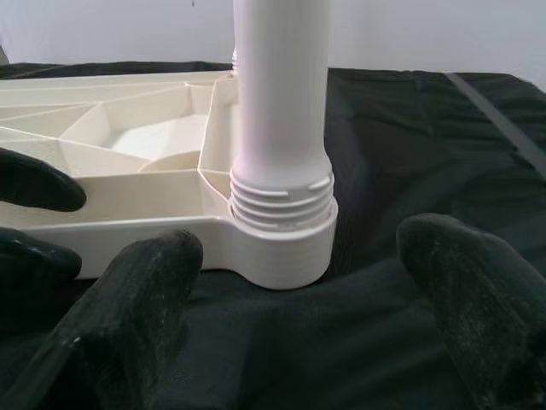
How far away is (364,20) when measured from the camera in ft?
1.678

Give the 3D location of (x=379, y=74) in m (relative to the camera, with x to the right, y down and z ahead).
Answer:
(0.165, -0.196, 0.538)

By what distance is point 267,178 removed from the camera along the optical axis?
148mm

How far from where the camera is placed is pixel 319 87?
0.453 ft

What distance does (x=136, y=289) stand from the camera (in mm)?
66

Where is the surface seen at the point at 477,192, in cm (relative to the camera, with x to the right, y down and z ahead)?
(14.9, -0.6, 25.3)

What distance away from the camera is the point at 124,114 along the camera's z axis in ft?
1.150

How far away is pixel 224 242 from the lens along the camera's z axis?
17.6 cm

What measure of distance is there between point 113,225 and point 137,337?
0.114 meters

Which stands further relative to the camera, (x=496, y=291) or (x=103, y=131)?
(x=103, y=131)

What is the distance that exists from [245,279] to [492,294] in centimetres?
13.4

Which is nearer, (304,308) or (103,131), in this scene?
(304,308)

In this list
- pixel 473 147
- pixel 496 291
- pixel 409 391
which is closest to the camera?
pixel 496 291

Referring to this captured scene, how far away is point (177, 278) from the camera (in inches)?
3.22

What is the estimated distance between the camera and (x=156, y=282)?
0.072 meters

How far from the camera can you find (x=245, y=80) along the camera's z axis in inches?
5.41

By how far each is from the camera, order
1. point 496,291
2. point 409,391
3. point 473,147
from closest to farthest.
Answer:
point 496,291, point 409,391, point 473,147

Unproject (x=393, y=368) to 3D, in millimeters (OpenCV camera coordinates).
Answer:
(50, 69, 143)

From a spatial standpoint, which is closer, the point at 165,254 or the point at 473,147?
the point at 165,254

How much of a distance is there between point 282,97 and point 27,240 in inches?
4.86

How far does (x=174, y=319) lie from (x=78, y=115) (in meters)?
0.303

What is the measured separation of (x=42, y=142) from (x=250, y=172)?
0.626ft
